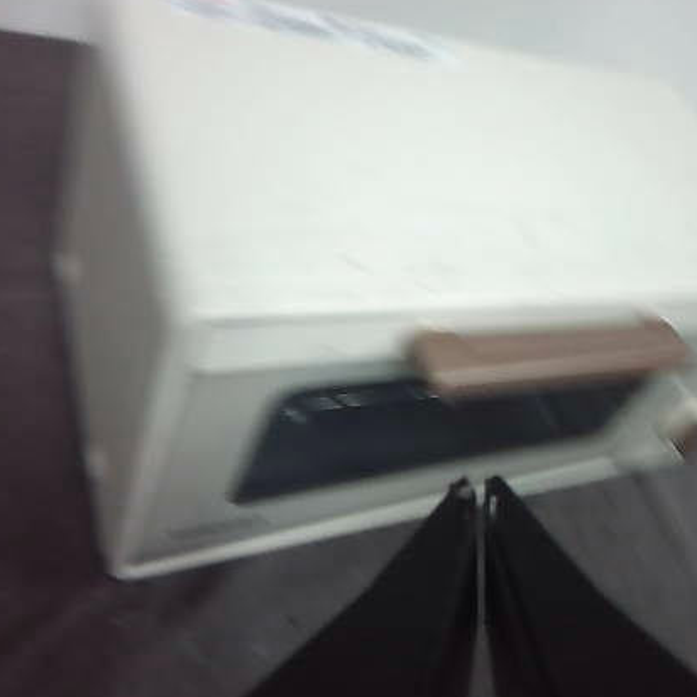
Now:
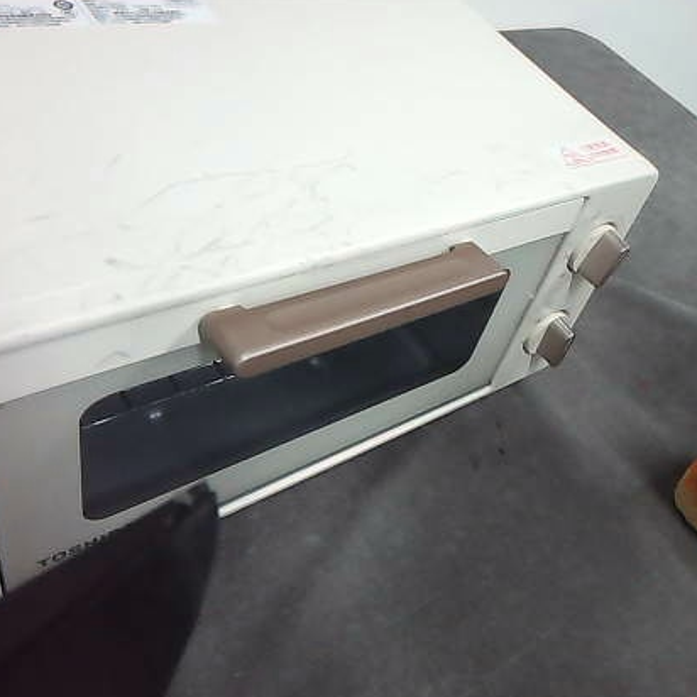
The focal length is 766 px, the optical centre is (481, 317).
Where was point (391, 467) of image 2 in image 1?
hidden
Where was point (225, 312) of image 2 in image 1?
[437, 333]
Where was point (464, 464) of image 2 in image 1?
[573, 539]
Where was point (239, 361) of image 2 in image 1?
[441, 379]
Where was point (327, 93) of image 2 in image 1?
[546, 148]
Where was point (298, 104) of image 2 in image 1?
[520, 152]
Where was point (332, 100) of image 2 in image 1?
[550, 155]
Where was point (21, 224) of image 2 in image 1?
[278, 209]
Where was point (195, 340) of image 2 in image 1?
[399, 354]
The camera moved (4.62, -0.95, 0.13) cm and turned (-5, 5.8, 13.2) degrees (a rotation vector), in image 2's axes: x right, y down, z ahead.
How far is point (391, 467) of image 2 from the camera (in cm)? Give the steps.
Same point in image 1: hidden, so can't triangulate
Estimated depth: about 48.9 cm
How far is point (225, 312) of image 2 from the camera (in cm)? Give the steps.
Same point in image 1: (437, 333)
Lens distortion: small
With the camera's turn undone = (437, 333) rotated by (5, -5.8, -13.2) degrees = (356, 285)
Disparity in x = 356 - 225 = 131 px
Pixels from centre = 356 - 481 = -125 px
Depth = (focal length * move right - pixels from centre * move ahead) / disparity = (766 * 4.62 - (-125) * 0.13) / 131 = (3538.92 - (-16.25)) / 131 = 3555.17 / 131 = 27.1 cm
